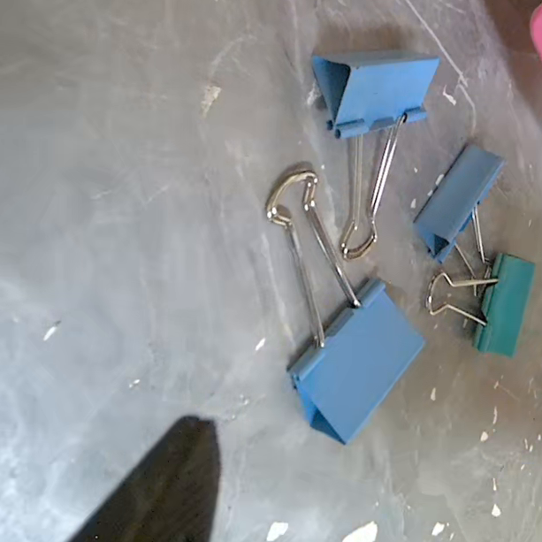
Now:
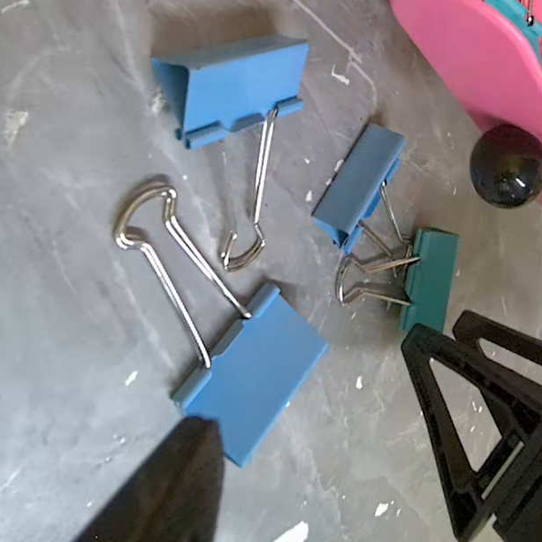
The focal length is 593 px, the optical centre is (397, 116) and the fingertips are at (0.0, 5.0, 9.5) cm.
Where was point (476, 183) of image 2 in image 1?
out of view
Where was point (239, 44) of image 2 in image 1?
[379, 53]
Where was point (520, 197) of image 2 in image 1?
out of view
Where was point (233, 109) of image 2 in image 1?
[374, 110]
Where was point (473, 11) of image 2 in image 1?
out of view
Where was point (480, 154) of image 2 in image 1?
out of view
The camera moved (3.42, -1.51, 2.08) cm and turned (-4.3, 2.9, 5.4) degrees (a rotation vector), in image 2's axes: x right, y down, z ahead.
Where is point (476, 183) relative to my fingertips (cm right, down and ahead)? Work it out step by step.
Same point in image 1: out of view, so can't triangulate
Estimated depth ≈ 22.7 cm
Right of the camera ≈ 3.0 cm
Down from the camera ≈ 2.4 cm
From the fingertips = (right, down, depth) - fingertips = (3.0, 2.4, 22.7) - (0.0, 5.0, 9.5) = (3.0, -2.6, 13.2) cm
Would the fingertips close on that exact spot? no
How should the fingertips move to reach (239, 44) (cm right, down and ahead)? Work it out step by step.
Same point in image 1: (379, 53)
Lens distortion: small
Corrected for the turn = (379, 53) rotated by (4.3, -2.9, -5.4) degrees = (341, 11)
Disparity in x = 341 - 239 = 102 px
Pixels from centre = 341 - 397 = -56 px
Depth = (focal length × move right - pixels from centre × move ahead) / disparity = (593 × 3.42 - (-56) × 2.08) / 102 = (2028.06 - (-116.48)) / 102 = 2144.54 / 102 = 21.0 cm
Right of the camera ≈ -5.6 cm
Down from the camera ≈ -2.4 cm
From the fingertips = (right, down, depth) - fingertips = (-5.6, -2.4, 21.0) - (0.0, 5.0, 9.5) = (-5.6, -7.4, 11.5) cm
Would the fingertips close on that exact spot? no
